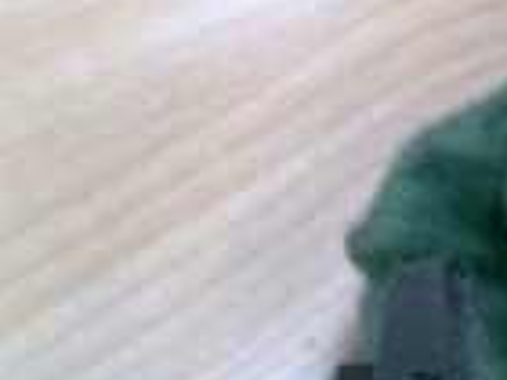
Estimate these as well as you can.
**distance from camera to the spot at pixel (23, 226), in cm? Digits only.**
20.6

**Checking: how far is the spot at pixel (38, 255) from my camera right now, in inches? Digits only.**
7.9

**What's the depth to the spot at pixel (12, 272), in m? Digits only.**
0.199

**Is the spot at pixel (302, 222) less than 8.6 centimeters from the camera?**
No

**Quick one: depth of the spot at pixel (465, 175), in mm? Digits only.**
146

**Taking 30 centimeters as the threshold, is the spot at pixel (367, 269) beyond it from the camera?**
No

